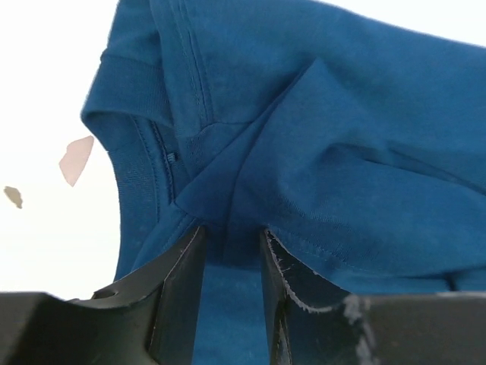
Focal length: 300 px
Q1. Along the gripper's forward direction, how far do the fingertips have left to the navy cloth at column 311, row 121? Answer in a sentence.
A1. The along-axis distance from the fingertips to the navy cloth at column 311, row 121 works out to 2.5 centimetres.

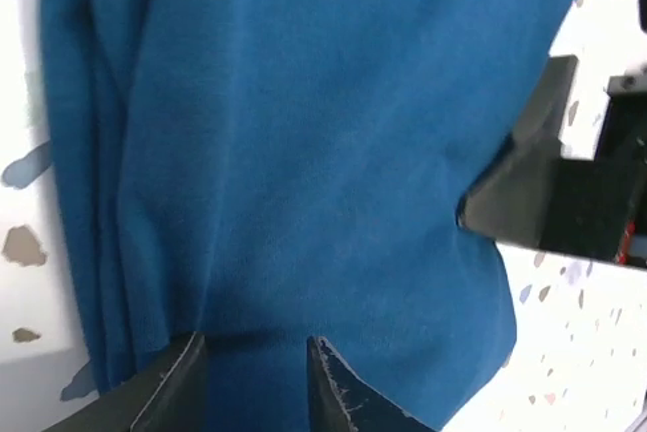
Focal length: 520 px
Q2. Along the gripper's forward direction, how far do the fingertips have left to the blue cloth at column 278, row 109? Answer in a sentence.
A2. The along-axis distance from the fingertips to the blue cloth at column 278, row 109 works out to 5.0 centimetres.

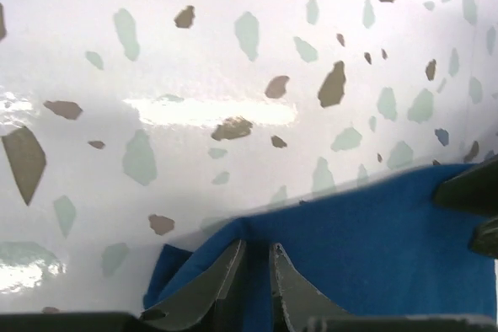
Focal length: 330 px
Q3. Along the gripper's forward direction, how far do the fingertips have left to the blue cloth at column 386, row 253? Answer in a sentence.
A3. The along-axis distance from the fingertips to the blue cloth at column 386, row 253 works out to 2.0 centimetres.

